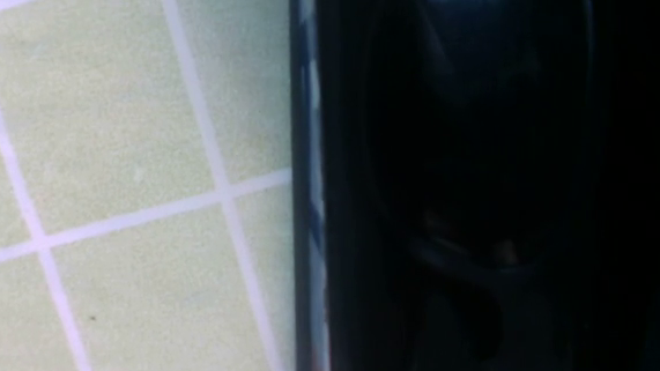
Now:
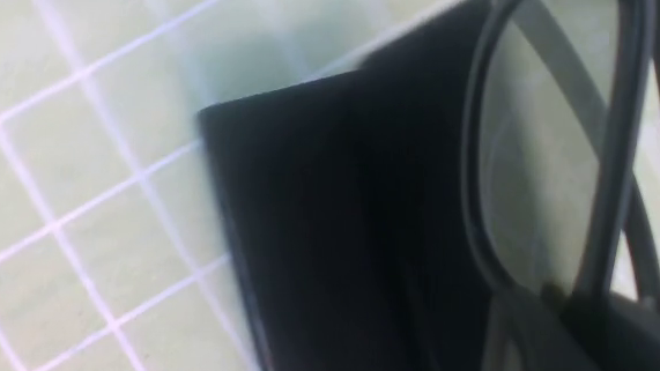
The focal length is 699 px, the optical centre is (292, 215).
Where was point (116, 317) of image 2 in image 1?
[47, 227]
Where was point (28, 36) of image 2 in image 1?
out of view
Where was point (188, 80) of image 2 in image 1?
out of view
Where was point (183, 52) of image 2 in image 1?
out of view
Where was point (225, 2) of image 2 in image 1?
out of view
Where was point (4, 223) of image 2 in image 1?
out of view
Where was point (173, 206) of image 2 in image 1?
[211, 42]
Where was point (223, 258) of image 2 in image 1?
[281, 174]
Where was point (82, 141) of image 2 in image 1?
out of view
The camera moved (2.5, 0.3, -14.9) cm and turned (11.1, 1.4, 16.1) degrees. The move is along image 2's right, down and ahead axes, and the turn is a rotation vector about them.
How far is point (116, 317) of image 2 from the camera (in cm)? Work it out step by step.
Same point in image 1: (47, 227)
Lens distortion: small
With the camera's turn undone = (47, 227) rotated by (-11.1, -1.4, -16.1) degrees = (53, 437)
Parallax in y = 437 − 317 = 120 px
Pixels from centre = 437 − 215 = 222 px
Depth = (focal length × move down − pixels from centre × move ahead) / parallax = (699 × 0.3 − 222 × (-14.9)) / 120 = (209.7 − (-3307.8)) / 120 = 3517.5 / 120 = 29.3 cm
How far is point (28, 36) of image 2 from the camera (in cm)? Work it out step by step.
Same point in image 1: out of view, so can't triangulate
Depth ≈ 29.1 cm
